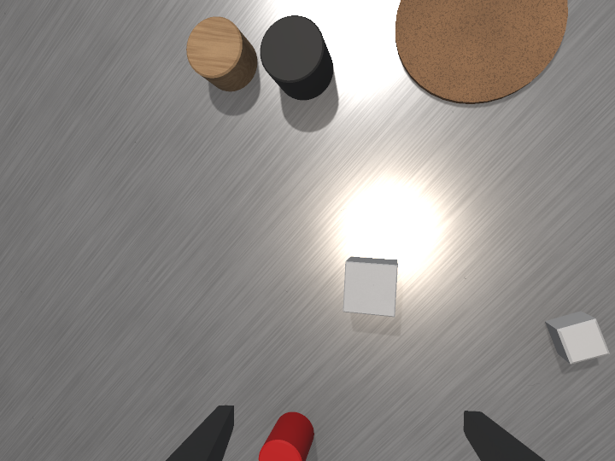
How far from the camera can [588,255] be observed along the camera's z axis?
0.229 m

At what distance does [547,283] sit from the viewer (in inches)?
9.21

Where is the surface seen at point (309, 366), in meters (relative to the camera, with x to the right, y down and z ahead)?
(0.001, 0.093, 0.267)

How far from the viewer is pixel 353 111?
255 mm

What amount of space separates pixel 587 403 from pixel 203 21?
0.327m

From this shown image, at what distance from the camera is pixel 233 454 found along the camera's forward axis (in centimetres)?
28.2

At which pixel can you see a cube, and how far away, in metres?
(370, 286), 0.227 metres

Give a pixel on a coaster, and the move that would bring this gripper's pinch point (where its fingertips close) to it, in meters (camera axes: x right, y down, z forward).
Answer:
(477, 44), offset (0.090, -0.164, 0.124)

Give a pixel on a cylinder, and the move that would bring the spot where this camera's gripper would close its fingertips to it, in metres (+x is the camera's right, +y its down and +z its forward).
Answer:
(289, 439), offset (-0.023, 0.074, 0.127)

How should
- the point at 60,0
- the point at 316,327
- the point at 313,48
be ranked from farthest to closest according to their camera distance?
the point at 60,0 > the point at 316,327 > the point at 313,48

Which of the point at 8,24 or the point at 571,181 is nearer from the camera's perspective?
the point at 571,181

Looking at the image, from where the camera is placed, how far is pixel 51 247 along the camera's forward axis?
0.310m

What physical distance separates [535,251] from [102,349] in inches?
12.31

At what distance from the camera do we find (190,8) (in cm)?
27.8

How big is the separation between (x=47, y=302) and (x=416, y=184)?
0.296 m

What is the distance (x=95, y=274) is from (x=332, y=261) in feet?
0.607

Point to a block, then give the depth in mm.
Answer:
[576,337], 213 mm

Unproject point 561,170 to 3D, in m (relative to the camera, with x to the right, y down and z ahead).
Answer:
(0.149, -0.035, 0.230)

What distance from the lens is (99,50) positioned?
29.5 centimetres

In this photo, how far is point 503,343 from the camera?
9.46 inches
